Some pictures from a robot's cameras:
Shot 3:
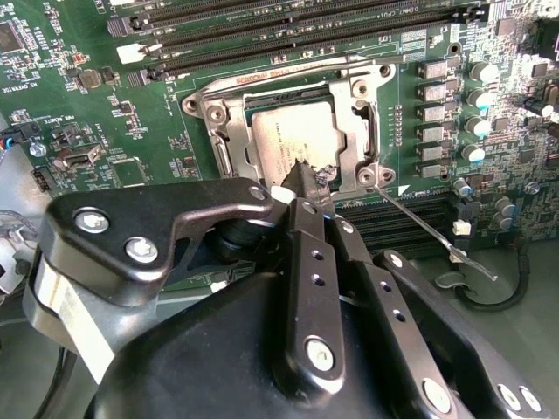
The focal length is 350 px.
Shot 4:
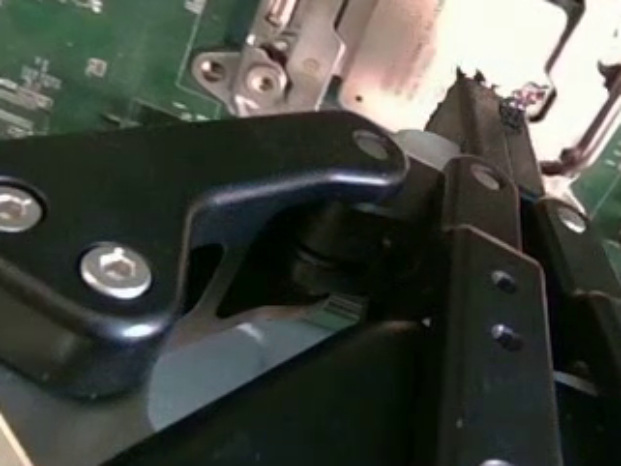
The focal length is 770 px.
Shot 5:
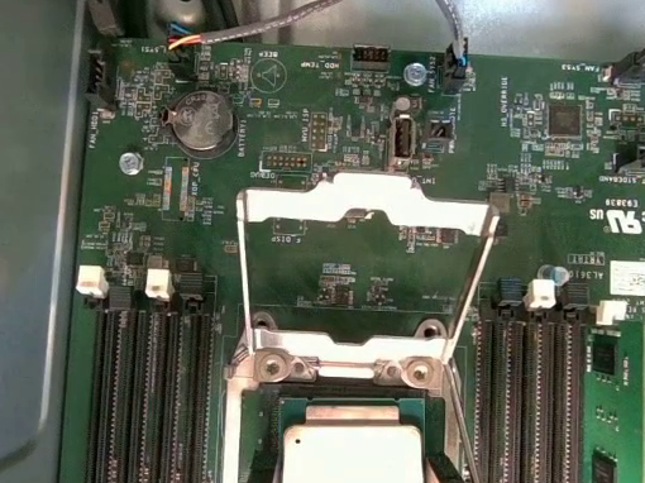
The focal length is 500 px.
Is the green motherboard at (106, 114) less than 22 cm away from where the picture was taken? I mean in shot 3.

Yes.

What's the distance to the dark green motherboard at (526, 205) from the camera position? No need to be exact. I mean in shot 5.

17 cm.

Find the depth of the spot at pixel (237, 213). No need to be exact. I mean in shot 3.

10 cm.

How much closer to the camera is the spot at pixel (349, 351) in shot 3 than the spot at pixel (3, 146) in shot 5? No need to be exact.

6 cm.

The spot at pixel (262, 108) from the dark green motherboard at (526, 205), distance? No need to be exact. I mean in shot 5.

9 cm.

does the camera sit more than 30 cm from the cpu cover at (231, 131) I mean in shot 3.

No.

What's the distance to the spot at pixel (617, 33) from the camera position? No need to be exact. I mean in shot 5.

19 cm.

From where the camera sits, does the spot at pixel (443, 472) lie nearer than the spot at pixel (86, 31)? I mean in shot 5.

Yes.

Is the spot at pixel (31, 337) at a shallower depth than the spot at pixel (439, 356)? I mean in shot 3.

No.

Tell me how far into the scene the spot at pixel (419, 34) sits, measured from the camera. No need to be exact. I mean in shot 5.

19 cm.

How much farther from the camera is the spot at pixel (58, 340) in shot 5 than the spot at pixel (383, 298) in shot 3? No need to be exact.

7 cm.

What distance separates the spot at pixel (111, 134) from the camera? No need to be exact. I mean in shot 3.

18 cm.

